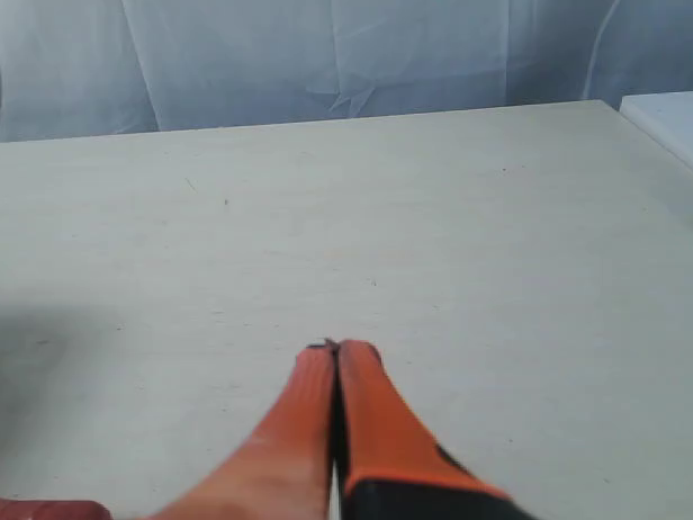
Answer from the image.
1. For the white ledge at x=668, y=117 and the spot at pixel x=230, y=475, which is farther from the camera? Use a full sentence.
Of the white ledge at x=668, y=117 and the spot at pixel x=230, y=475, the more distant from the viewpoint is the white ledge at x=668, y=117.
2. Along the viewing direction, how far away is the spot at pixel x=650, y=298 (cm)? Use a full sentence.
The spot at pixel x=650, y=298 is at a depth of 38.2 cm.
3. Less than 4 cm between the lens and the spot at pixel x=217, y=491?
No.
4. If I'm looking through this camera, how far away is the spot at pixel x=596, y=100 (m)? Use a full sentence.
From the viewpoint of this photo, the spot at pixel x=596, y=100 is 0.661 m away.
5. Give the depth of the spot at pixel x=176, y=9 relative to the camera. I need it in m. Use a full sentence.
Looking through the camera, the spot at pixel x=176, y=9 is about 0.623 m away.
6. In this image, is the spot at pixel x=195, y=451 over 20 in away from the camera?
No.
